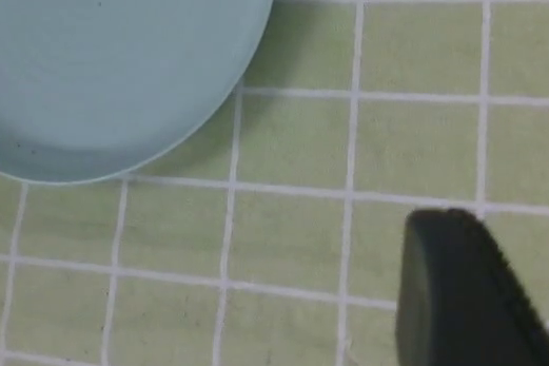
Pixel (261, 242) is 0.0 inches above the table.
